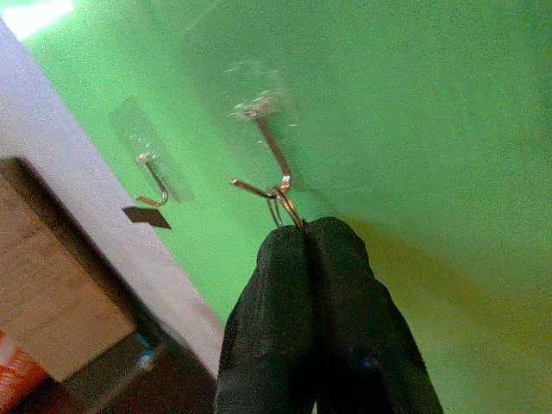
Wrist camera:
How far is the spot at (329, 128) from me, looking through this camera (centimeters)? 8.2
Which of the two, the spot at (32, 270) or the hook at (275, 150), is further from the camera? spot at (32, 270)
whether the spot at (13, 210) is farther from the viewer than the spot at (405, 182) Yes.
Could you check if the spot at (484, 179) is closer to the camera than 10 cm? Yes.
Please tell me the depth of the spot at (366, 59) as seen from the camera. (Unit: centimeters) 6.6
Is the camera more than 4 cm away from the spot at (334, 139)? Yes.
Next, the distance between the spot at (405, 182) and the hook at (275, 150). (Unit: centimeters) 3.6
